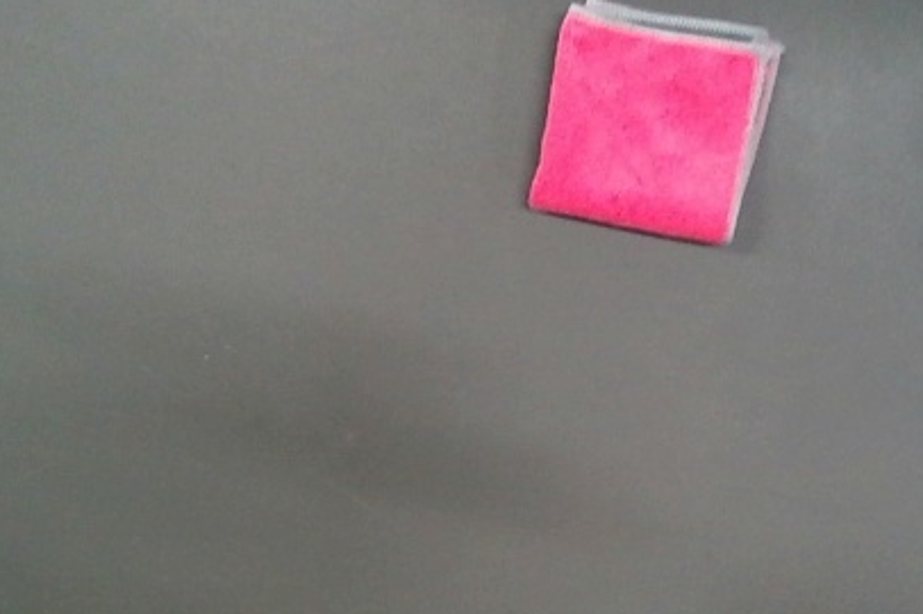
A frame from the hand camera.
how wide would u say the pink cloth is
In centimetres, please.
12.0 centimeters

